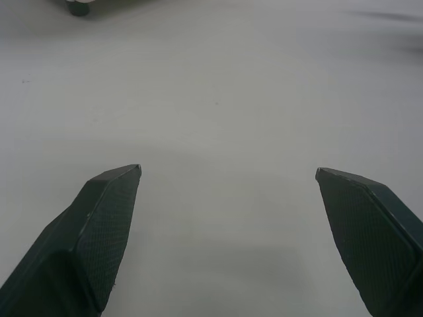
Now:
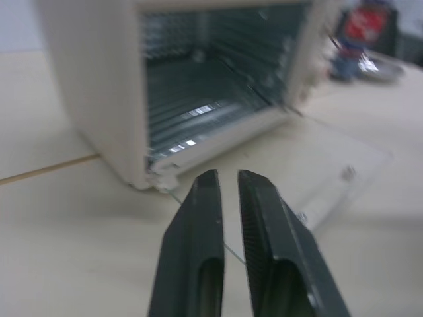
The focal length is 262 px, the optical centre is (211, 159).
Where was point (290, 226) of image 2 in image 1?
on the gripper
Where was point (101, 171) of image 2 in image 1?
[56, 9]
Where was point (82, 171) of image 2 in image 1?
[34, 9]
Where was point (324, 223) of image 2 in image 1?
[306, 50]
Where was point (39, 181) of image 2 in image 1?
out of view
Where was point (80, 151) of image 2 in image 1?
out of view
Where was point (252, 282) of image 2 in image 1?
on the gripper
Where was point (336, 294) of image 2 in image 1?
on the gripper
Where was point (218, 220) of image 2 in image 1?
on the gripper
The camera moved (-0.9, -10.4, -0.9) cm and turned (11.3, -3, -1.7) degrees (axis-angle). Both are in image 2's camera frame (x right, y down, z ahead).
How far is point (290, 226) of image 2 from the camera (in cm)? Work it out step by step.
Match in image 1: it moves with the camera, so can't triangulate
Estimated depth ≈ 6.6 cm
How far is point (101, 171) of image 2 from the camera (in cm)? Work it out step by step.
Match in image 1: (56, 9)
Lens distortion: small
Corrected for the turn = (56, 9) rotated by (-11.3, 3, 1.7) degrees = (89, 71)
Disparity in y = 71 - 171 = -100 px
Pixels from centre = 71 - 159 = -88 px
Depth = (focal length · move down - pixels from centre · move ahead) / disparity = (262 · (-10.4) - (-88) · (-0.9)) / (-100) = (-2724.8 - 79.2) / (-100) = -2804 / (-100) = 28.0 cm
